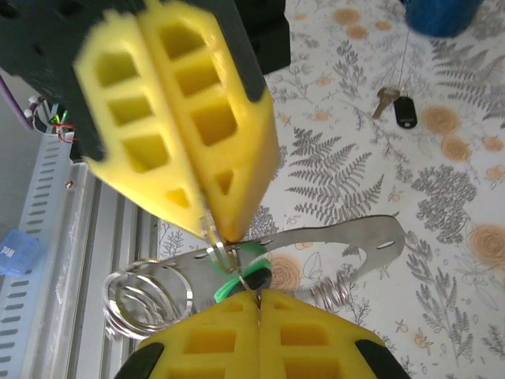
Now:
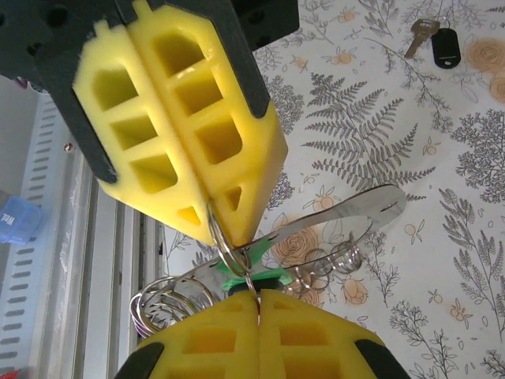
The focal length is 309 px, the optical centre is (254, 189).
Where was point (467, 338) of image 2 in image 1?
[429, 363]
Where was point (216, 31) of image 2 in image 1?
moved
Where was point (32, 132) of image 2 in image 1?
[34, 169]
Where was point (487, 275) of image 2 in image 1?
[444, 306]
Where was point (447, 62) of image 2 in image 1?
[406, 124]
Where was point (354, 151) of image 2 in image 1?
[331, 196]
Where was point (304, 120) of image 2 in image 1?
[288, 168]
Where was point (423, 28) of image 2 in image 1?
[386, 95]
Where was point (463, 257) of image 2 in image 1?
[424, 291]
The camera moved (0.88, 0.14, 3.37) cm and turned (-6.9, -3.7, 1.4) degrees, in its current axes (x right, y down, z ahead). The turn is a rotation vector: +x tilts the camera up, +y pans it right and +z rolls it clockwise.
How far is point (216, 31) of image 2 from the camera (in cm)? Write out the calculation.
In image 1: it moved, so can't triangulate
Estimated depth ≈ 7.4 cm
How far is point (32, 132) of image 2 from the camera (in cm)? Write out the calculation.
In image 1: (34, 169)
Lens distortion: small
With the camera's turn undone = (34, 169) rotated by (6.9, 3.7, -1.4) degrees = (59, 138)
Disparity in x = 59 - 32 = 27 px
Pixels from centre = 59 - 254 = -195 px
Depth = (focal length · move right - pixels from centre · move ahead) / disparity = (309 · 0.88 - (-195) · 3.37) / 27 = (271.92 - (-657.15)) / 27 = 929.07 / 27 = 34.4 cm
